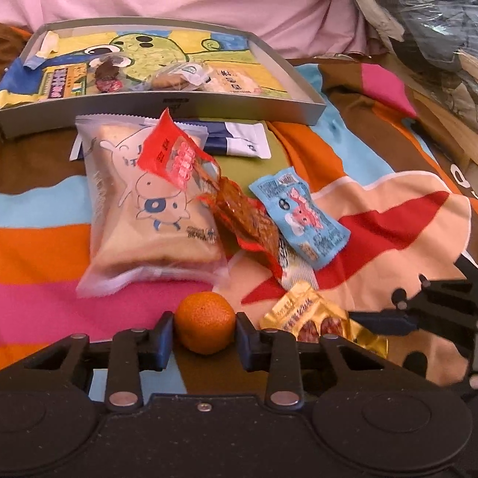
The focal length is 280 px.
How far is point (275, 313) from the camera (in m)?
0.174
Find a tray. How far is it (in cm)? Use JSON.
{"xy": [146, 105], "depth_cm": 21.4}
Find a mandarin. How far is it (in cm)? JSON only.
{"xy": [205, 322], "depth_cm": 14.1}
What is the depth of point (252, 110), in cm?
25.0
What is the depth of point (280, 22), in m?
0.359
